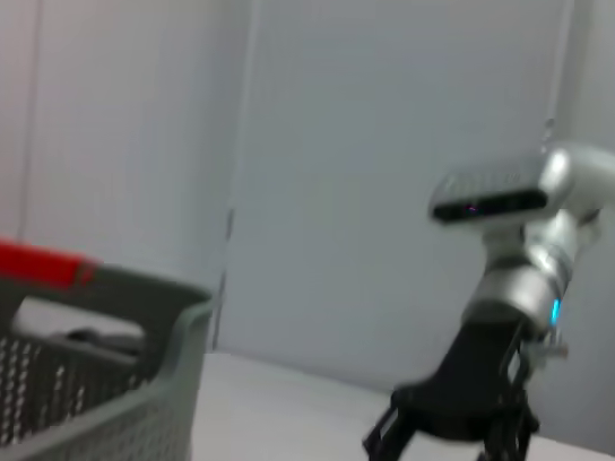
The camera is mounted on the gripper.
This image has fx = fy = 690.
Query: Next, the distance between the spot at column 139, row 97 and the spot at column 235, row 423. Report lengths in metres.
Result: About 0.360 metres.
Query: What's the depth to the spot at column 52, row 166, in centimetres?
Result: The camera is 62.6 centimetres from the spot at column 52, row 166.
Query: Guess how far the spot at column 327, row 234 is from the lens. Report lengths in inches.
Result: It's 36.6 inches away.
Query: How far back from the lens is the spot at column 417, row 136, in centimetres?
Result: Estimated at 89.0 centimetres.
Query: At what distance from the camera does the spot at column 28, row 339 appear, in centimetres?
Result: It's 50.2 centimetres away.
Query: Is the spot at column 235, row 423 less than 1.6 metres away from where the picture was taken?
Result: yes
